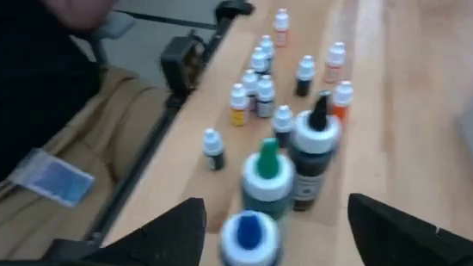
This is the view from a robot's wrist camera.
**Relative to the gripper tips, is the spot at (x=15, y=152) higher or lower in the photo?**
higher

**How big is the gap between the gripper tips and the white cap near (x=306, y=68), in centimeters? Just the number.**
22.9

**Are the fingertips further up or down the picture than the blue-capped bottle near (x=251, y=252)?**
up

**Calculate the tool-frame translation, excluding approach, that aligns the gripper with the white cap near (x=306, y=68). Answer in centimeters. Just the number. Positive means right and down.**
4.8, -3.9

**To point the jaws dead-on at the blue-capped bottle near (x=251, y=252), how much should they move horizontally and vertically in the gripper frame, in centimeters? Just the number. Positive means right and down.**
-1.1, 3.6

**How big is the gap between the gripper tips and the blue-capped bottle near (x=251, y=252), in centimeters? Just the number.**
4.0

